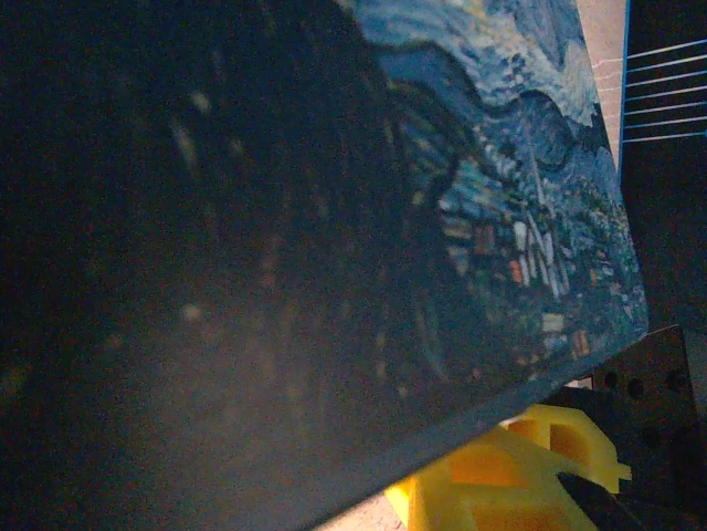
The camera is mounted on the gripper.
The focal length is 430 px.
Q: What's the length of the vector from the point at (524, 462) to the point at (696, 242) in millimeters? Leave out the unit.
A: 645
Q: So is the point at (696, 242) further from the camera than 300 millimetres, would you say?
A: Yes.
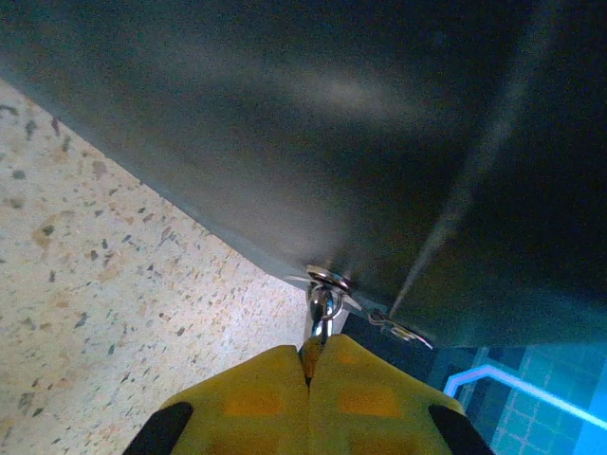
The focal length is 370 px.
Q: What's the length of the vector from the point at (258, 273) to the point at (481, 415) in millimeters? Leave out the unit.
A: 626
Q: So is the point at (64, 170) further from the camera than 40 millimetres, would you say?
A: Yes.
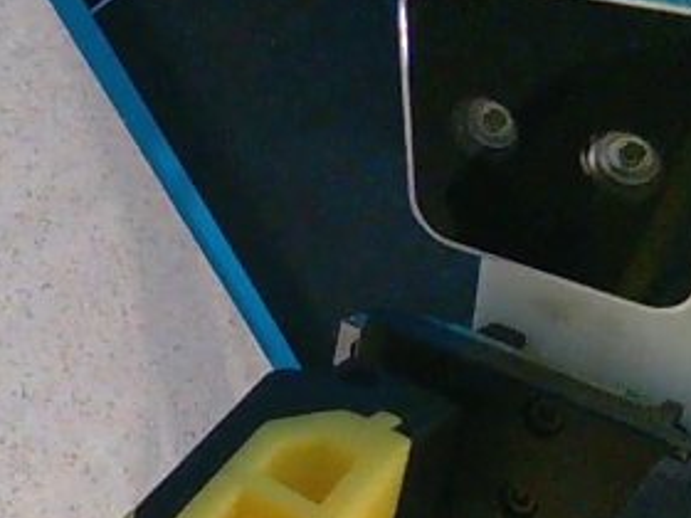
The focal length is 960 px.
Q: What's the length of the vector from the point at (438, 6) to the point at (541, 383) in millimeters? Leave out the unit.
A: 56
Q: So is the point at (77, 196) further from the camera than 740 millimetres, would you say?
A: No.
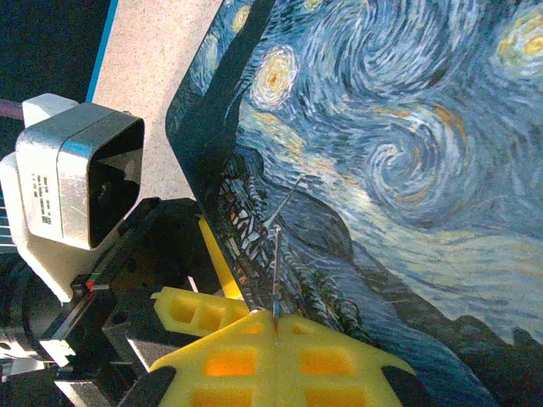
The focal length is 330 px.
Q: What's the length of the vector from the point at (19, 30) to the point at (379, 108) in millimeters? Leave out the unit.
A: 649
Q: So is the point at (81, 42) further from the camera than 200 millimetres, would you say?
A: Yes.
